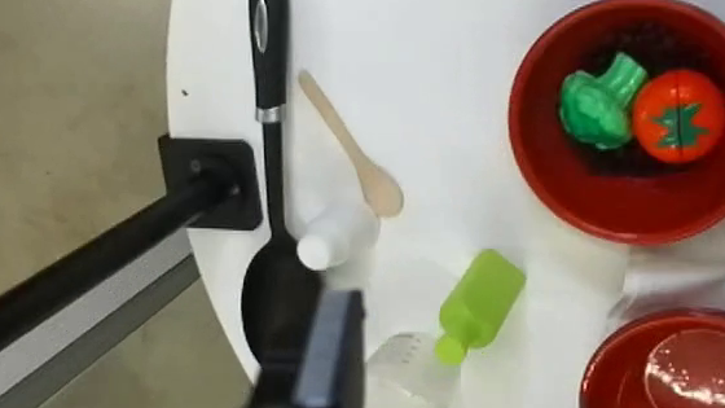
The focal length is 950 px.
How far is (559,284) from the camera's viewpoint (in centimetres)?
71.2

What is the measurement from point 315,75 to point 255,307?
202 mm

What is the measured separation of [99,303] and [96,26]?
66.8cm

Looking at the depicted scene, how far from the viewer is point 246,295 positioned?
31.58 inches

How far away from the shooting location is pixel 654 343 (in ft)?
2.207

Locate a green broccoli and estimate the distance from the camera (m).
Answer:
(598, 106), 0.601 m

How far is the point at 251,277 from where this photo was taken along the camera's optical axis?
799 mm

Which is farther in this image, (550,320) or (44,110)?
(44,110)

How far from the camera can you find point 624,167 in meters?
0.644

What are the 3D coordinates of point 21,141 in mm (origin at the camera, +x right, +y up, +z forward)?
(-653, 119, 1894)

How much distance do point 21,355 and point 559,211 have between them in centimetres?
75.6

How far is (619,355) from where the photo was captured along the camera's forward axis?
664mm

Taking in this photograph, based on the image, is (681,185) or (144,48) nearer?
(681,185)

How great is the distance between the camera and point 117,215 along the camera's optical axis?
1864 mm

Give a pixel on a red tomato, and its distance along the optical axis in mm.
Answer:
(679, 114), 573 mm

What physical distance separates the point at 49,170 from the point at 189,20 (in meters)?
1.224

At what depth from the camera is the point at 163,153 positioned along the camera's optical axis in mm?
807

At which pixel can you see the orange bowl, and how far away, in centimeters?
[647,215], 61.9 centimeters

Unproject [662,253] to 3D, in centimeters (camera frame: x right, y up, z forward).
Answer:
(21.5, -3.5, 66.7)
